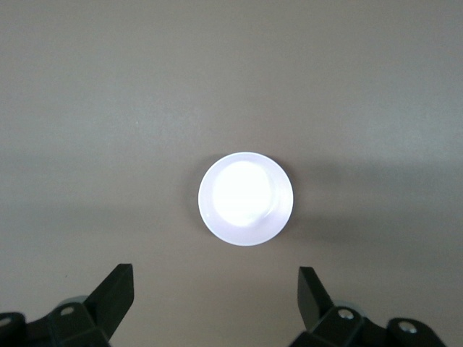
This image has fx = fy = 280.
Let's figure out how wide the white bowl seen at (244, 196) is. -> Approximately 12.2 centimetres
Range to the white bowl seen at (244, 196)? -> Approximately 38.9 centimetres
